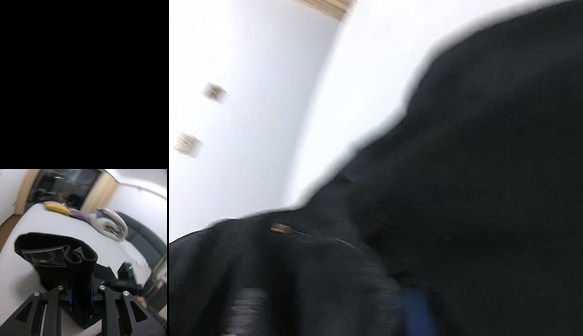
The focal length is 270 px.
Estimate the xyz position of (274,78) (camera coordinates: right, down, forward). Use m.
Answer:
(-0.644, -0.598, 1.557)

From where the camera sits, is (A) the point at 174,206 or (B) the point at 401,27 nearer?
(B) the point at 401,27

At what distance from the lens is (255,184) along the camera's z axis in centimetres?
125.4

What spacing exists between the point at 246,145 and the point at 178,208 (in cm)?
48.5

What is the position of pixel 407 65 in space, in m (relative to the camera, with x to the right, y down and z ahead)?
(0.029, -0.103, 0.249)

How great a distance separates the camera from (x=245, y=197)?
1.199 metres

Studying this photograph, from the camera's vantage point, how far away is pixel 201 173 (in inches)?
43.60

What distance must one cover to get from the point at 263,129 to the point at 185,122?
46.1 centimetres

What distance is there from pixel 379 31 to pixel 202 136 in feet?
3.866

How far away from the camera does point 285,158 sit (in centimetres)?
140.4

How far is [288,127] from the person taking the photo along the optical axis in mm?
1484

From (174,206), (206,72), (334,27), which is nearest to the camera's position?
(174,206)

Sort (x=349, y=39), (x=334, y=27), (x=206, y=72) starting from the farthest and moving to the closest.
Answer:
1. (x=334, y=27)
2. (x=206, y=72)
3. (x=349, y=39)

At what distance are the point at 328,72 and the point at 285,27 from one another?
155.9 centimetres

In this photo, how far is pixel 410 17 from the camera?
0.314 meters

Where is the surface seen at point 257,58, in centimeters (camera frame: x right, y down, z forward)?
(-77.0, -75.1, 153.6)

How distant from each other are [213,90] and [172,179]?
56.7 cm

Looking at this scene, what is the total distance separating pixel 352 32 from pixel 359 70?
1.090 ft

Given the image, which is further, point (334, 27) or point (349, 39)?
point (334, 27)

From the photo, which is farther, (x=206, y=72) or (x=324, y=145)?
(x=206, y=72)

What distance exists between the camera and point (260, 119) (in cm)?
140.5

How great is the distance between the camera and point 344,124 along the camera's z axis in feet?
1.075

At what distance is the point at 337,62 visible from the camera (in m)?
0.583
